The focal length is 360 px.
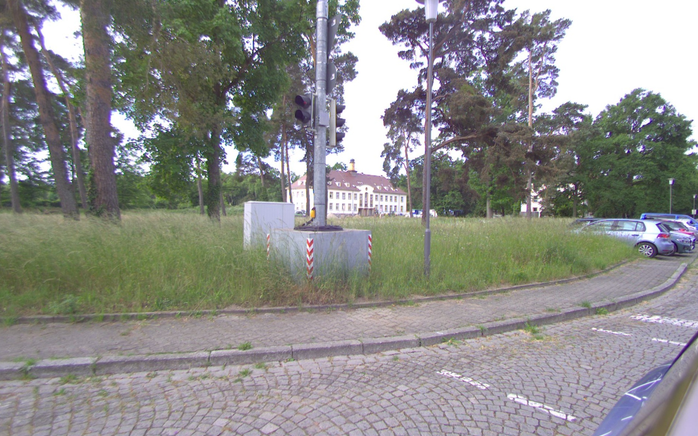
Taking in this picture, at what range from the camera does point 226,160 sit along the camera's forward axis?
19408 mm

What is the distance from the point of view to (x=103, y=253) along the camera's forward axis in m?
5.78

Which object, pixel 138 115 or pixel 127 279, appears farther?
pixel 138 115

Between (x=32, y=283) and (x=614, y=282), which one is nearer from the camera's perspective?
(x=32, y=283)

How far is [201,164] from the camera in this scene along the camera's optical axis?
63.2 feet

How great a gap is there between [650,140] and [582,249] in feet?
257

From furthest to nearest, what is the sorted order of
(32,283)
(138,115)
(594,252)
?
(594,252) → (138,115) → (32,283)

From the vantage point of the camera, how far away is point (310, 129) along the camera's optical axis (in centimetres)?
660

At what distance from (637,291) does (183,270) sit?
8530 millimetres

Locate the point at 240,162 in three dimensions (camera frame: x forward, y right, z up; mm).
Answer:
(57219, -17152, 8465)

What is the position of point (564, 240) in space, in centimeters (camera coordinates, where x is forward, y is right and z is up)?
(910, 533, -53)

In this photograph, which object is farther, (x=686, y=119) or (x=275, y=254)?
(x=686, y=119)

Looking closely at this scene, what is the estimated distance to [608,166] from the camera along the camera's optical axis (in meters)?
75.1

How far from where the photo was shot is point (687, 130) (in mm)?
67579

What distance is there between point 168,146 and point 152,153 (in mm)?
1106

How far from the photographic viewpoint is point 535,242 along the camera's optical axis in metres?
9.07

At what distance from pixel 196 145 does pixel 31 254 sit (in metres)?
12.1

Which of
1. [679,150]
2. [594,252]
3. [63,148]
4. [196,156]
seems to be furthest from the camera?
[679,150]

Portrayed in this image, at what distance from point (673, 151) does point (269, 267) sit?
92339 mm

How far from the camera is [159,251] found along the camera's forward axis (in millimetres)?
6113

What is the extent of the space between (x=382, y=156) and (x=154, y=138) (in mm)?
58003

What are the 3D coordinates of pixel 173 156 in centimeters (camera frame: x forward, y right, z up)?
(1811, -881, 299)

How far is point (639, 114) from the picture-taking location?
74631 mm
